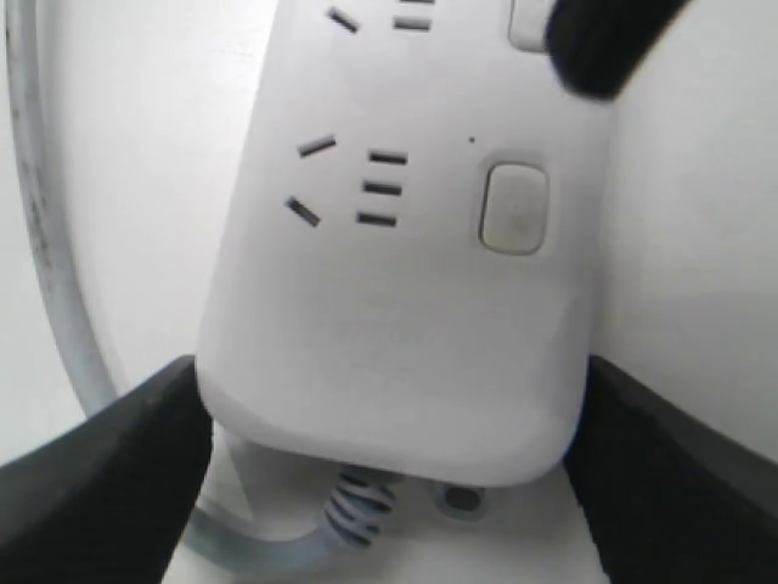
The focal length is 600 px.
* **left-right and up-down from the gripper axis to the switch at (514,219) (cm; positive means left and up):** [-2.1, 4.2]
